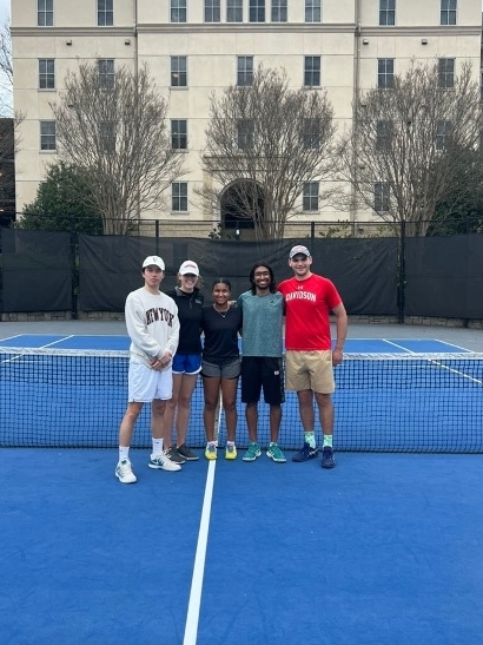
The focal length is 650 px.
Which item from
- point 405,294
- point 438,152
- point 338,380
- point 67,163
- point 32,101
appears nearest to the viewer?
point 338,380

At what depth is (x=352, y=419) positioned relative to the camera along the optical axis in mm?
7135

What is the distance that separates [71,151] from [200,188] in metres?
10.3

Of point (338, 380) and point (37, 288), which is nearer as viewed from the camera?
point (338, 380)

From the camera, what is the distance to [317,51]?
32.7m

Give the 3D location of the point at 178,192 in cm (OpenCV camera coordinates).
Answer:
(-322, -662, 3315)

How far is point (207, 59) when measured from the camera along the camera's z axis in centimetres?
3280

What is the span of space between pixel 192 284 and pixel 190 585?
2.66 metres

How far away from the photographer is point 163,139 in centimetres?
2350

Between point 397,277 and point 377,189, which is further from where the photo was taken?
point 377,189

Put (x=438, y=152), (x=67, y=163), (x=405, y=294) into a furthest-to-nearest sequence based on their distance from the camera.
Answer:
(x=67, y=163) > (x=438, y=152) > (x=405, y=294)

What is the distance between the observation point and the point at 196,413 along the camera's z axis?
7.40m

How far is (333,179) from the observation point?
2490 cm

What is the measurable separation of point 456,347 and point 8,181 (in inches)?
1172

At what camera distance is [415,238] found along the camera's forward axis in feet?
55.3

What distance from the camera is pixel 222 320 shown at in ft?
18.0

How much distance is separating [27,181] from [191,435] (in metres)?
30.9

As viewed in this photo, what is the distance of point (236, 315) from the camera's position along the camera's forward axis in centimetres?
553

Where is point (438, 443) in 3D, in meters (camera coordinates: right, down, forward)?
(1.87, 1.15, 6.18)

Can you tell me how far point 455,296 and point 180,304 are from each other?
40.0ft

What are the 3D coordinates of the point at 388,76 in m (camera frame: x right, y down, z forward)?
(7.64, -12.82, 33.89)

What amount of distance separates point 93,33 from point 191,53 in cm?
561

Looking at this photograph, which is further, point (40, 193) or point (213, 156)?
point (40, 193)
